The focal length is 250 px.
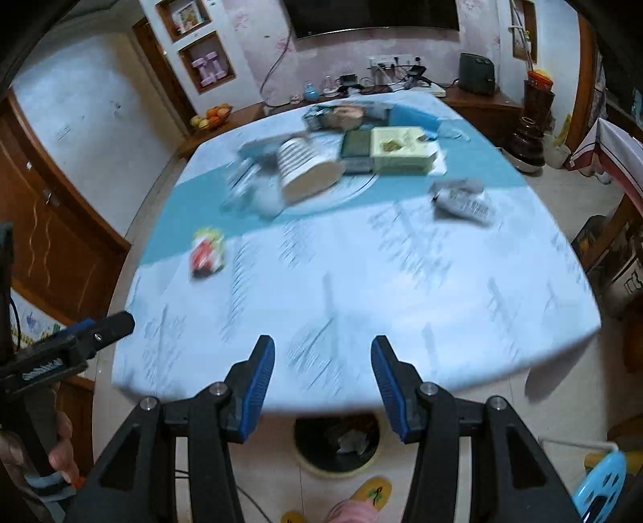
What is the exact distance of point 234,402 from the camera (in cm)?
7.4

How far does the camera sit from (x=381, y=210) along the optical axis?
279mm

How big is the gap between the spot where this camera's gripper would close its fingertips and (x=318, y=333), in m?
0.09

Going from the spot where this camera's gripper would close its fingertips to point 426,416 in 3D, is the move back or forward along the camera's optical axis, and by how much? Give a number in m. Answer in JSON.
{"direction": "back", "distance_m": 0.064}

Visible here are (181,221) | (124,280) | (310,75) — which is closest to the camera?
(181,221)

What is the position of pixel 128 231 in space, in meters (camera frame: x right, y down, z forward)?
(-1.717, -0.403, 1.646)

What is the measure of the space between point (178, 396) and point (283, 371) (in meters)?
0.13

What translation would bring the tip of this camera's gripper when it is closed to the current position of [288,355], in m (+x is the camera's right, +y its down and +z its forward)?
(-0.032, 0.035, 0.086)

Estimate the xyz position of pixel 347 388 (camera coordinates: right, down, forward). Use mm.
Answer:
(20, 93, 189)

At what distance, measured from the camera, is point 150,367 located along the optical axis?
9.45 inches

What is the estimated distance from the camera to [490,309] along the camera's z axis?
0.620 feet

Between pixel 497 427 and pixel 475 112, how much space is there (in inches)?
67.44

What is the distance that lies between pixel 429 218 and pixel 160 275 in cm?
38.3

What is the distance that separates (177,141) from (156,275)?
3080 millimetres

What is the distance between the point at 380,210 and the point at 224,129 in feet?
4.15

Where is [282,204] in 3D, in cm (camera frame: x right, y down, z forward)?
(-5.5, -9.8, 32.4)

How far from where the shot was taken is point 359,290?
23.3 centimetres

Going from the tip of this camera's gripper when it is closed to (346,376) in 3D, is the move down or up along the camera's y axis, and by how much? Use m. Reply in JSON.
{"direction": "down", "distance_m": 0.047}

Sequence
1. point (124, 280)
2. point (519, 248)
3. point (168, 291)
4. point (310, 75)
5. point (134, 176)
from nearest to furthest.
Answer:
point (519, 248) → point (168, 291) → point (310, 75) → point (124, 280) → point (134, 176)

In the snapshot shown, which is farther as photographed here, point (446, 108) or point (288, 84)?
point (288, 84)

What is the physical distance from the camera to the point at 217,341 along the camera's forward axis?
0.785 ft

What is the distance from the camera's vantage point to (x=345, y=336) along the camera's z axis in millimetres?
213

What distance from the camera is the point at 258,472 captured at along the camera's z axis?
0.67 meters

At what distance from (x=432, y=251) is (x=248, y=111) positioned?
57.84 inches

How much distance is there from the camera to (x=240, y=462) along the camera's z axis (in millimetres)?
698

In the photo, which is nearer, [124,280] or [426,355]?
[426,355]

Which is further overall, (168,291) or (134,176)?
(134,176)
